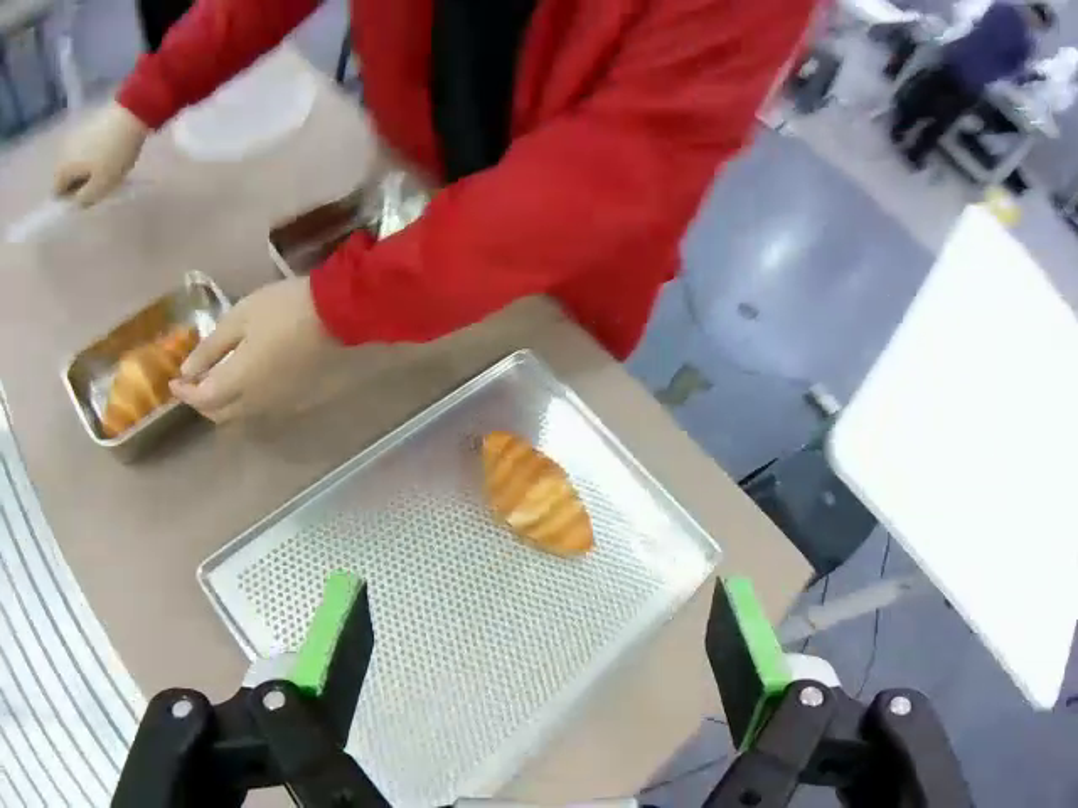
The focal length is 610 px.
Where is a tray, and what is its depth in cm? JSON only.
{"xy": [423, 632], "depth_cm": 50.1}
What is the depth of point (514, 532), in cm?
56.6
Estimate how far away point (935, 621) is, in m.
1.668
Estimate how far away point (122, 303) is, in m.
0.568
